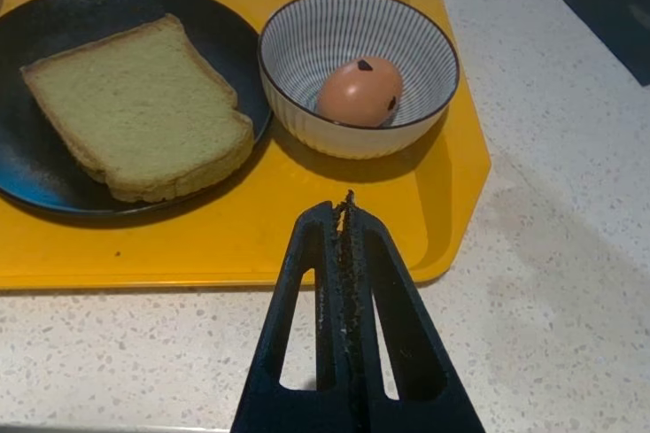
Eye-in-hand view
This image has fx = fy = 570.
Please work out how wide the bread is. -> 10.2 cm.
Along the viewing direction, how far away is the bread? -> 33.9 cm.
